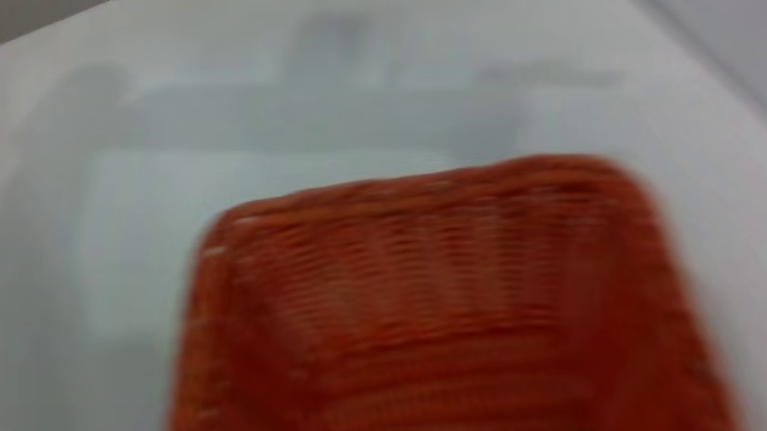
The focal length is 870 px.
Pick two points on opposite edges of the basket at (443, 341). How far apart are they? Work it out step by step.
Actual size ≈ 20.1 cm
Edges: (173, 406), (727, 406)
Apparent size = 727 - 173 = 554 px
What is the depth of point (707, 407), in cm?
29.8
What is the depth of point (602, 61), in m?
0.511
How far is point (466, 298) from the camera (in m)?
0.404
